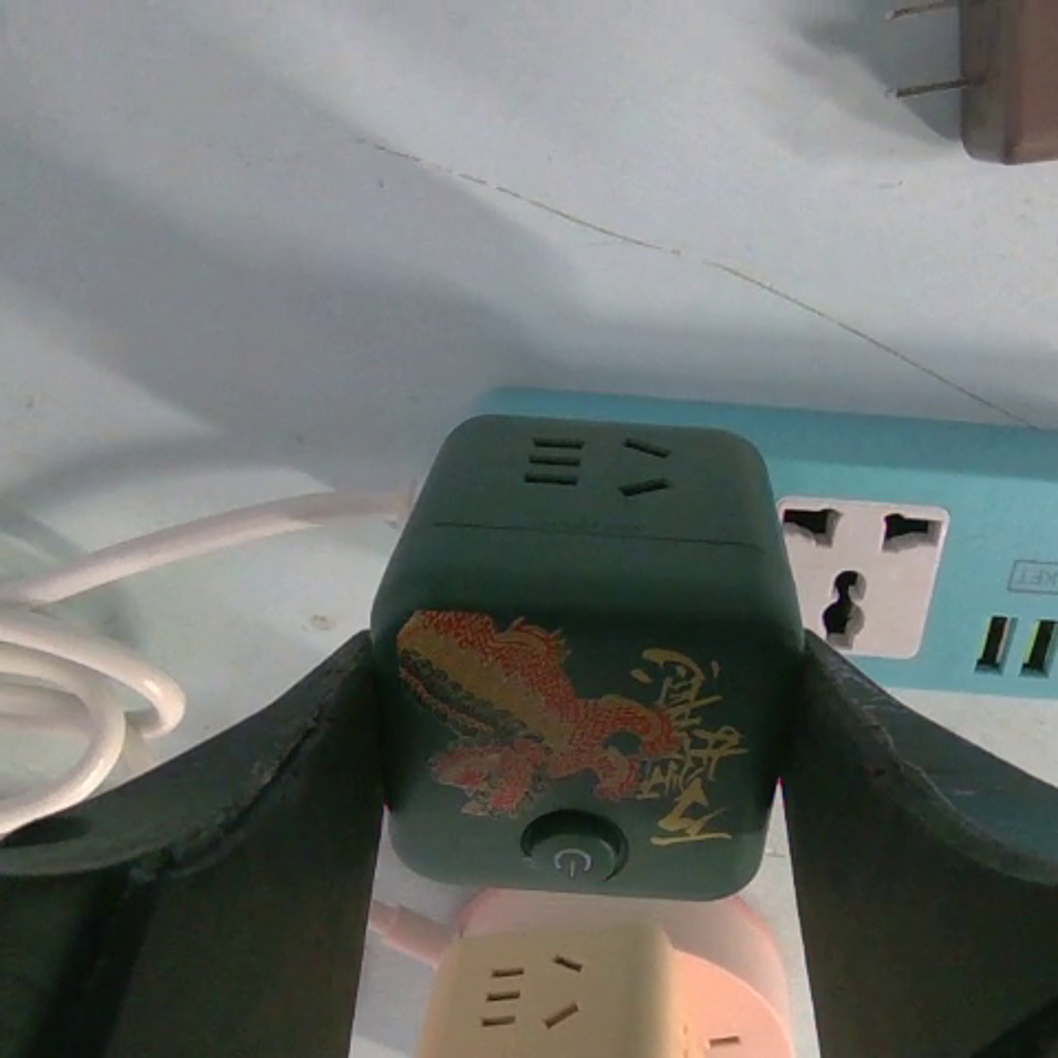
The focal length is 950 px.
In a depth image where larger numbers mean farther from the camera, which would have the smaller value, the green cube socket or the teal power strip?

The green cube socket

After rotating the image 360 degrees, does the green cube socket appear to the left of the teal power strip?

Yes

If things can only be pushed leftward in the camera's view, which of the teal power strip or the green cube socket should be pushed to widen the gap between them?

The green cube socket

